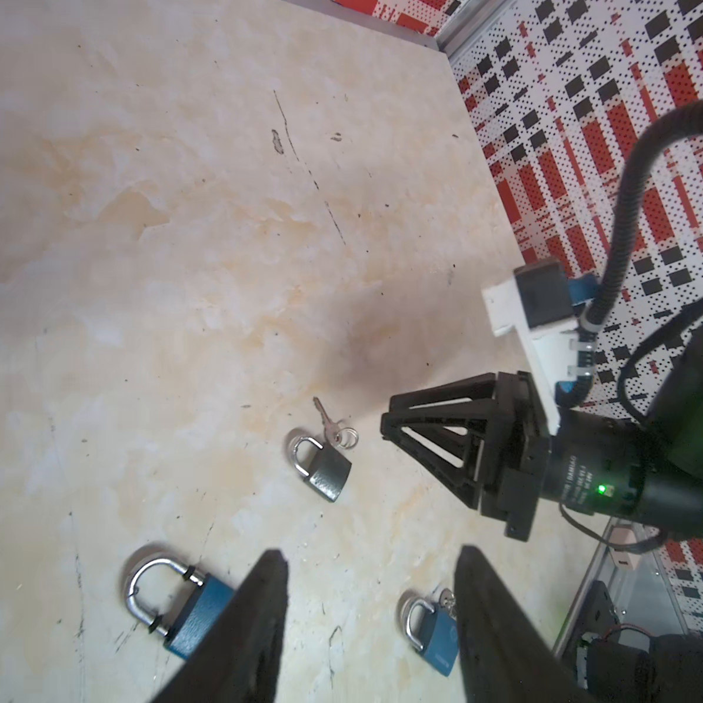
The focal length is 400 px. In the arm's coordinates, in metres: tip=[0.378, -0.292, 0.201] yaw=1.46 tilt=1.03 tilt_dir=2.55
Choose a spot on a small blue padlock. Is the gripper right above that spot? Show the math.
Small blue padlock: at (199, 613)
Going straight down, the gripper lands at: (169, 547)
Offset right in the picture: about 0.019 m
Offset up in the picture: about -0.032 m
Picture right, in the arm's axes = (cos(yaw), sin(yaw)) = (cos(1.46), sin(1.46)) = (0.111, 0.994)
Picture up, in the arm's axes = (-sin(yaw), cos(yaw)) = (-0.994, 0.111)
Move = offset right * picture right + offset up * picture up = 0.019 * (0.111, 0.994) + (-0.032) * (-0.994, 0.111) = (0.034, 0.015) m
Goal = tip + move = (0.378, -0.292) + (0.034, 0.015) = (0.412, -0.277) m
Distance to move = sqrt(0.034^2 + 0.015^2) = 0.037 m
Lined up (within 0.02 m)? 0.037 >= 0.02, so no
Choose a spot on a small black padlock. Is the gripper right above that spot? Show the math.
Small black padlock: at (325, 473)
Going straight down, the gripper lands at: (169, 547)
Offset right in the picture: about 0.097 m
Offset up in the picture: about 0.043 m
Picture right, in the arm's axes = (cos(yaw), sin(yaw)) = (cos(1.46), sin(1.46)) = (0.111, 0.994)
Picture up, in the arm's axes = (-sin(yaw), cos(yaw)) = (-0.994, 0.111)
Move = offset right * picture right + offset up * picture up = 0.097 * (0.111, 0.994) + 0.043 * (-0.994, 0.111) = (-0.032, 0.101) m
Goal = tip + move = (0.378, -0.292) + (-0.032, 0.101) = (0.346, -0.191) m
Distance to move = sqrt((-0.032)^2 + 0.101^2) = 0.106 m
Lined up (within 0.02 m)? 0.106 >= 0.02, so no
